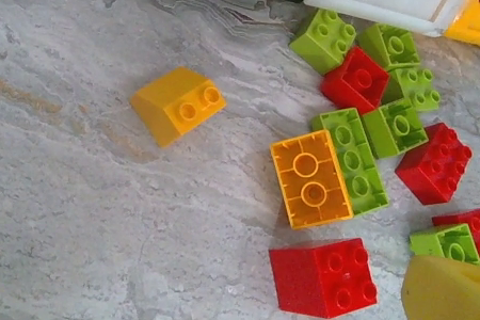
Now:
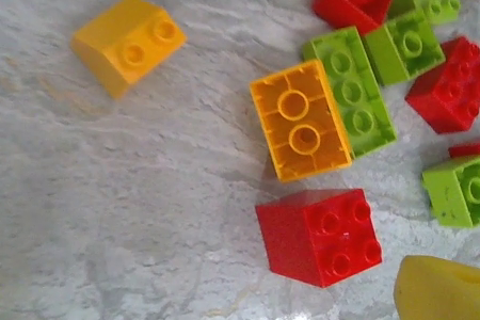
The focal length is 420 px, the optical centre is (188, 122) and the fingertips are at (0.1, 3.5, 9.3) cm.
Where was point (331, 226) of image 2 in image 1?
[336, 265]
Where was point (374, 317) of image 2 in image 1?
out of view
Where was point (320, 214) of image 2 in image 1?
[327, 254]
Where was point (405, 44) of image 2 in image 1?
[396, 125]
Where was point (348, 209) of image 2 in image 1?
[349, 253]
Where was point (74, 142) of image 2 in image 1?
[126, 179]
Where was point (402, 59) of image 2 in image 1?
[393, 136]
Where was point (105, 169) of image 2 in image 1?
[148, 204]
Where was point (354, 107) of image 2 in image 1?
[353, 173]
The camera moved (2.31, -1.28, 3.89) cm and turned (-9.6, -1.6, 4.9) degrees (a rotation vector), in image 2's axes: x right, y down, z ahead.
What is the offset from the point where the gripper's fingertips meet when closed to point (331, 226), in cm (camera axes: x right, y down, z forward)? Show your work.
Same point in image 1: (336, 265)
Lens distortion: small
With the camera's turn undone = (336, 265) rotated by (9.6, 1.6, -4.9) degrees = (352, 178)
Disparity in y = 178 - 226 = -48 px
Pixels from centre = 178 - 122 = 56 px
Depth = (focal length * move down - pixels from centre * move ahead) / disparity = (420 * (-1.28) - 56 * 3.89) / (-48) = (-537.6 - 217.84) / (-48) = -755.44 / (-48) = 15.7 cm
Right of the camera = (x - centre x) * depth / focal length = (331 - 188) * 15.7 / 420 = 5.3 cm
Down from the camera = (y - centre y) * depth / focal length = (226 - 122) * 15.7 / 420 = 3.9 cm
From the fingertips = (right, down, depth) - fingertips = (5.3, 3.9, 15.7) - (0.1, 3.5, 9.3) = (5.2, 0.4, 6.4) cm
Would closing now pinch that exact spot? no
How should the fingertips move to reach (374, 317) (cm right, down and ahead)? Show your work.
Same point in image 1: out of view, so can't triangulate
Depth by eye: about 21.0 cm
Right of the camera: about 9.4 cm
Down from the camera: about 9.9 cm
From the fingertips = (right, down, depth) - fingertips = (9.4, 9.9, 21.0) - (0.1, 3.5, 9.3) = (9.3, 6.4, 11.7) cm
Would closing now pinch that exact spot? no
